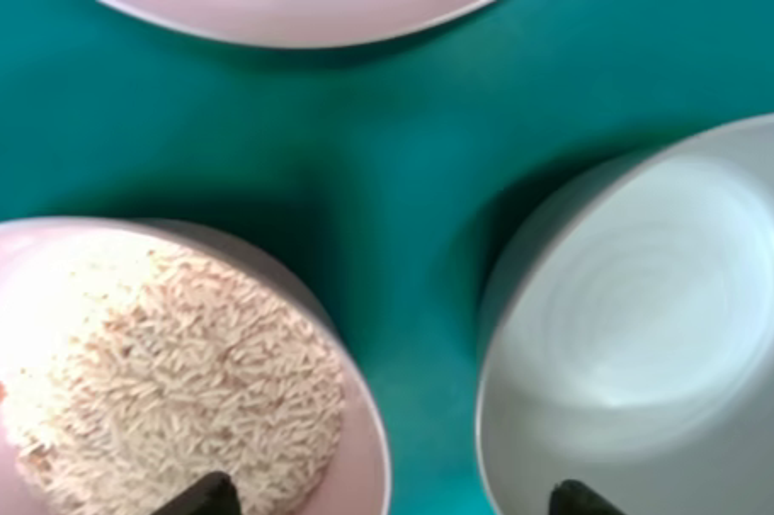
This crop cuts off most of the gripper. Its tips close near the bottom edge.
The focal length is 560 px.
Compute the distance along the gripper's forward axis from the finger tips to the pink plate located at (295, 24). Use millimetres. Around 61 millimetres forward.
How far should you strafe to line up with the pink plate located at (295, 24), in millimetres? Probably 21 millimetres to the left.
